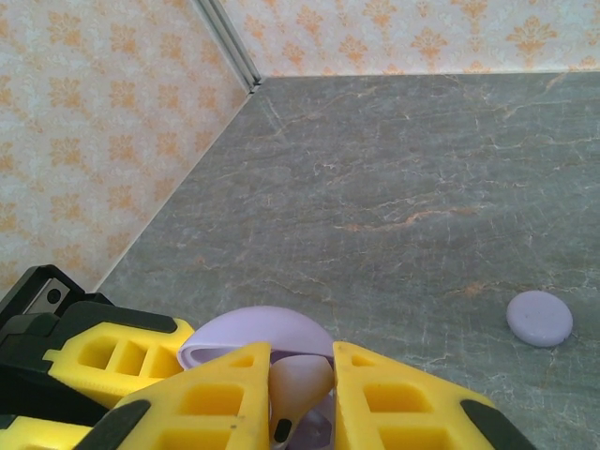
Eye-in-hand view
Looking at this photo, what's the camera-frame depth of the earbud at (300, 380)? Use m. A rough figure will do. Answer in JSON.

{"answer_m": 0.09}

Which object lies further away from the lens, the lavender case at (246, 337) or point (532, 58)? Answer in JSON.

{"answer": "point (532, 58)"}

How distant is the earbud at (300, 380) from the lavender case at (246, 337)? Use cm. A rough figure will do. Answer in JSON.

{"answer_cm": 2}

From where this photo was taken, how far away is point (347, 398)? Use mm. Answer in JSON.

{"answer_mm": 64}

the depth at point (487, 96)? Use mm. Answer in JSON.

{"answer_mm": 517}

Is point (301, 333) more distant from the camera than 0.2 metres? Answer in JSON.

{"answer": false}

